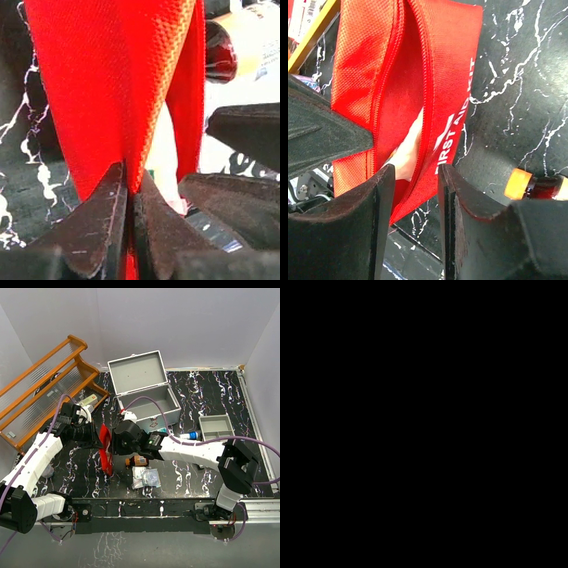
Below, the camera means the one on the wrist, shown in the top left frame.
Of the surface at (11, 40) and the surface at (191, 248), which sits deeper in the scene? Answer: The surface at (11, 40).
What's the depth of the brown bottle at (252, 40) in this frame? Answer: Around 27.0 centimetres.
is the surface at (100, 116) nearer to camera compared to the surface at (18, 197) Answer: Yes.
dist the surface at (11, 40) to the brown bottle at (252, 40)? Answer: Around 14.8 centimetres.
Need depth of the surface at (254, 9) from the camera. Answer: Around 28.1 centimetres.
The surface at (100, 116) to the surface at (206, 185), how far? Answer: Around 4.6 centimetres.
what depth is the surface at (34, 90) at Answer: Around 25.4 centimetres.
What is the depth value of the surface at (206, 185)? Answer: Around 15.6 centimetres.
